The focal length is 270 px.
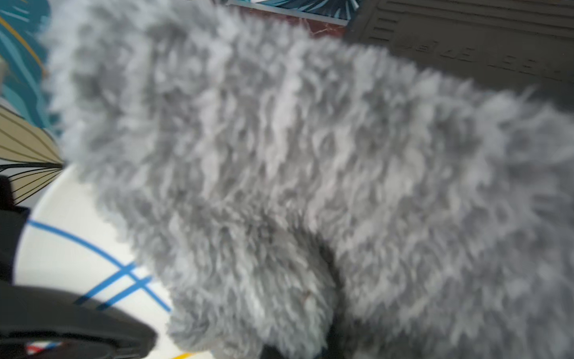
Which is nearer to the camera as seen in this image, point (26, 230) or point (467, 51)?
point (26, 230)

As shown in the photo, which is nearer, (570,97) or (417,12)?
(570,97)

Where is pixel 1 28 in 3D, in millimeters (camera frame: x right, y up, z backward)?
(-386, 191, -371)

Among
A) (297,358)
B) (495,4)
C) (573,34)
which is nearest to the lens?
(297,358)

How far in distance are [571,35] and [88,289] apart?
0.483m

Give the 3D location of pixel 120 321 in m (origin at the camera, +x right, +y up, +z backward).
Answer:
(-0.069, -0.054, -0.118)

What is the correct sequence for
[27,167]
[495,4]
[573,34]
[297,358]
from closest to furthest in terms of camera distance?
1. [297,358]
2. [573,34]
3. [495,4]
4. [27,167]

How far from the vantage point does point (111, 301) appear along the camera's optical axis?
114 mm

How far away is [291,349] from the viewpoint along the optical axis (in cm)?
7.3

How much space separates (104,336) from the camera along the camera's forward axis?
0.115m

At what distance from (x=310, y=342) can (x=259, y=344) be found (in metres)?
0.017

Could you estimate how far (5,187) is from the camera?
143mm

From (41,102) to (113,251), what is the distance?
1.622 ft

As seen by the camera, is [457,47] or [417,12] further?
[417,12]

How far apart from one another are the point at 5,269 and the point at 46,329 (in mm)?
31

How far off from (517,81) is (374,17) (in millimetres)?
194

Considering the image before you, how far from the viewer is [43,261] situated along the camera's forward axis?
0.336 ft

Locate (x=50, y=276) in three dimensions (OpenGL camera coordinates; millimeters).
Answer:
(-88, -33, -106)

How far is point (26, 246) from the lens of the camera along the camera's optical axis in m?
0.100

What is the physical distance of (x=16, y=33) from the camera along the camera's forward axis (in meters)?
0.385

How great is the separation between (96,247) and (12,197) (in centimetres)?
9.2

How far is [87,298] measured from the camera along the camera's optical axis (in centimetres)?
11.3

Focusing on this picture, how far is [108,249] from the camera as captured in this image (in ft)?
0.323
